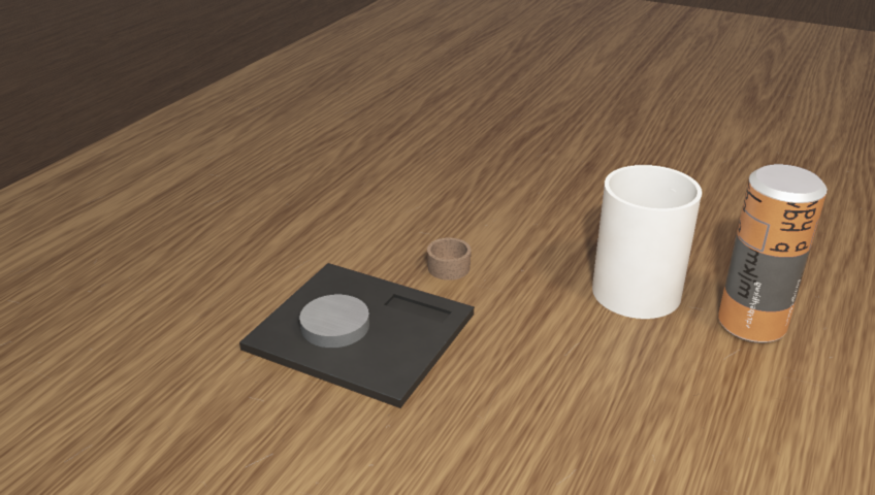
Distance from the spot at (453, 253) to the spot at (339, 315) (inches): 5.6
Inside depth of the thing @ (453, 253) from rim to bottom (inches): 0.7
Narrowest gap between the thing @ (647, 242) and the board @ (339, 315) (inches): 4.2
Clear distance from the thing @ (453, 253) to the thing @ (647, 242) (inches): 4.2
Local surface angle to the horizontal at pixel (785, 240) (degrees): 90
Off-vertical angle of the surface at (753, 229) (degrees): 0
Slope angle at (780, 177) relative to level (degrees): 0
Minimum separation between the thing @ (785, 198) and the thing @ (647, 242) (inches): 1.3
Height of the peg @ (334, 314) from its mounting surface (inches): 0.4
